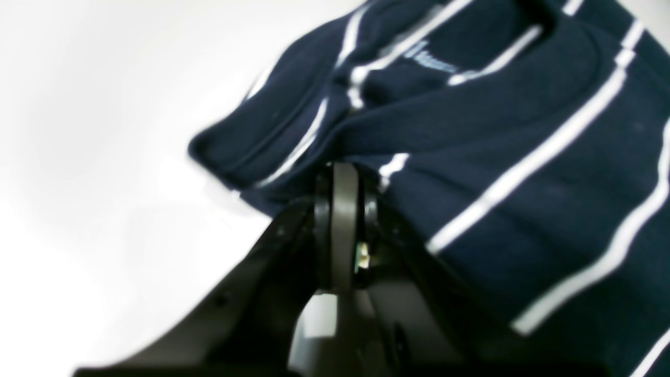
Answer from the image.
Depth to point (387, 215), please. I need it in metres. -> 0.087 metres
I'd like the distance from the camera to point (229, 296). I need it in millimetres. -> 59 millimetres
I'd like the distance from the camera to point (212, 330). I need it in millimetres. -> 51 millimetres
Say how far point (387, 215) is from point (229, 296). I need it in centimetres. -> 4.9 centimetres
